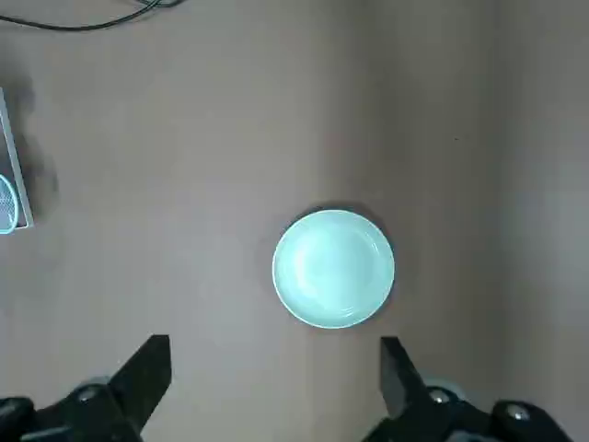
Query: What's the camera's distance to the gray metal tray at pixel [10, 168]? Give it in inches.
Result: 23
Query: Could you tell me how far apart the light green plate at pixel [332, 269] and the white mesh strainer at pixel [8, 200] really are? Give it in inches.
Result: 20
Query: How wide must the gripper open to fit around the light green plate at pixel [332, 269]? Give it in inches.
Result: 8
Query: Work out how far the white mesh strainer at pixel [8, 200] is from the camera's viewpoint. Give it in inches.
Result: 21
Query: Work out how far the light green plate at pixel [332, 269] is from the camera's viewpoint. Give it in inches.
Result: 24
